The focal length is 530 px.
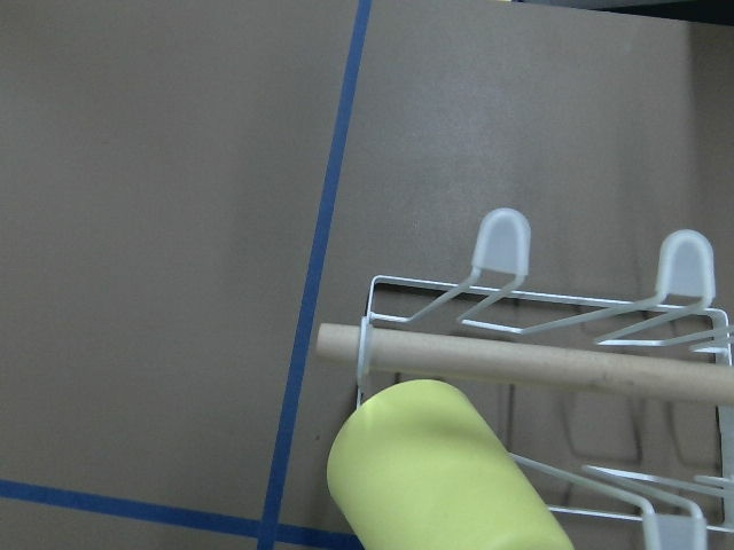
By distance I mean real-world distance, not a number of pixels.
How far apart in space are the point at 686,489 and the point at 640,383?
0.209 m

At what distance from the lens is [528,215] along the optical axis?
0.369 meters

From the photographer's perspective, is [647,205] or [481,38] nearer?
[647,205]

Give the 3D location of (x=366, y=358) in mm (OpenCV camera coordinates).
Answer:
(-1, 27, 168)

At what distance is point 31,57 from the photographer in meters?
0.405

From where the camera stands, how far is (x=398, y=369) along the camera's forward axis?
174mm

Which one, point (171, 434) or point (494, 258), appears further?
point (171, 434)

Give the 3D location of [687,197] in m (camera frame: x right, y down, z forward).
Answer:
(0.224, -0.053, 0.372)

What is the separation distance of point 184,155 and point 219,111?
42 mm

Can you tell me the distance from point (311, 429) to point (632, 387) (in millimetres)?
213

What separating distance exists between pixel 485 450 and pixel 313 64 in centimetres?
31.3

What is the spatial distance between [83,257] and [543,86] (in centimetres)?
35.2

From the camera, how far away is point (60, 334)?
35.0cm

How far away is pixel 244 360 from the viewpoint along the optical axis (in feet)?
1.130

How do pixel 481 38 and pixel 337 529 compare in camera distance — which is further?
pixel 481 38

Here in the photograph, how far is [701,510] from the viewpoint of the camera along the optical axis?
0.315 meters

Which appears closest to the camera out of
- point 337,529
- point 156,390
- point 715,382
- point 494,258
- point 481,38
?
point 715,382

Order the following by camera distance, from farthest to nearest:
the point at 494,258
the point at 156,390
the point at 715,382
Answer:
the point at 156,390 → the point at 494,258 → the point at 715,382

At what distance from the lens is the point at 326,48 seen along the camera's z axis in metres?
0.405

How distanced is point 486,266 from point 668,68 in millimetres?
311

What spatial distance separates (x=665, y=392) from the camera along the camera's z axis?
168 millimetres

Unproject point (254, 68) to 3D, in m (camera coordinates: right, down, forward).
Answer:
(-0.086, -0.155, 0.401)

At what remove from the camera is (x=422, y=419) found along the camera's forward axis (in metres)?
0.214
